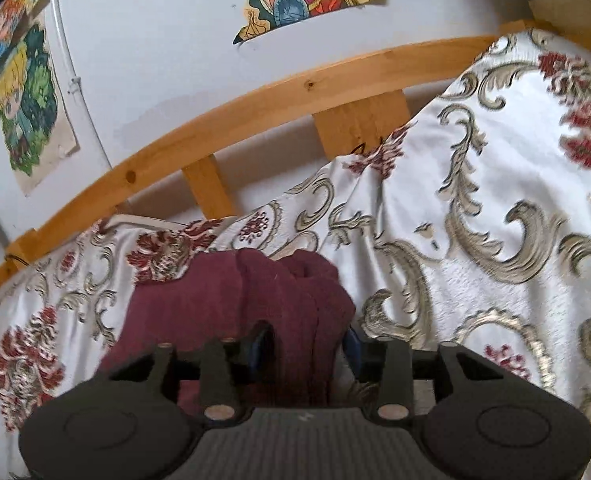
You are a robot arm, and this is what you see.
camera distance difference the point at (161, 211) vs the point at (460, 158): 22 cm
